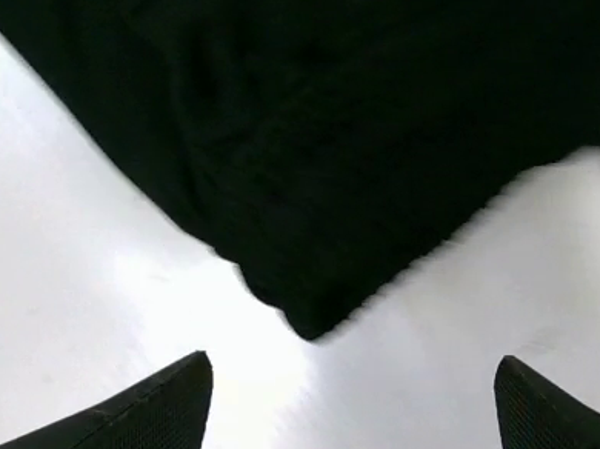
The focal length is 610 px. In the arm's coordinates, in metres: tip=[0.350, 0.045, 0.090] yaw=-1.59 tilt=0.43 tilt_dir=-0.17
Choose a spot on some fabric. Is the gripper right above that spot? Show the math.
Fabric: at (319, 94)
Spot straight below the gripper: (345, 250)
Offset right in the image ≈ -0.006 m
Offset up in the image ≈ 0.060 m
Image right, in the arm's axes = (cos(yaw), sin(yaw)) = (cos(-1.59), sin(-1.59)) = (-0.019, -1.000)
Image up, in the arm's axes = (-sin(yaw), cos(yaw)) = (1.000, -0.019)
Move = offset right × image right + offset up × image up = -0.006 × (-0.019, -1.000) + 0.060 × (1.000, -0.019) = (0.060, 0.005) m
New position = tip + move = (0.350, 0.045) + (0.060, 0.005) = (0.410, 0.050) m
Length of the move = √(0.060² + 0.005²) = 0.060 m
Lined up (within 0.02 m)? 0.060 ≥ 0.02, so no
